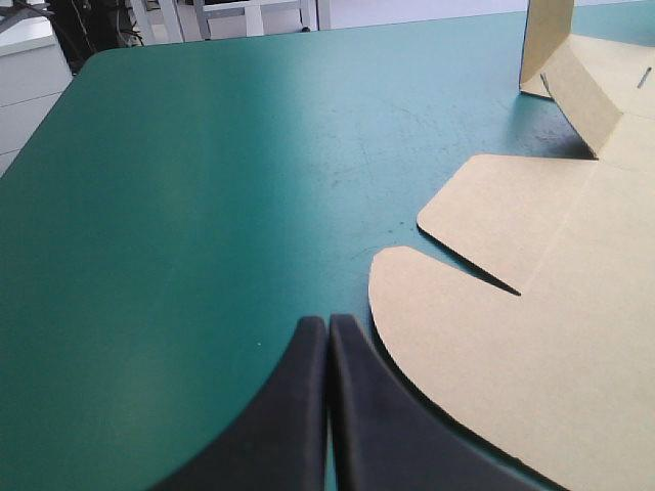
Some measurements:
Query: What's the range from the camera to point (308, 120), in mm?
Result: 538mm
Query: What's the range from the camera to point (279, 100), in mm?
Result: 578mm
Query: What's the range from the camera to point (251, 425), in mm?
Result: 74mm
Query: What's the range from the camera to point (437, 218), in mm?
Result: 402mm
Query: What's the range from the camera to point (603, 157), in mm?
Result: 447mm
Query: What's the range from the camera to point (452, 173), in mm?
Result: 448mm
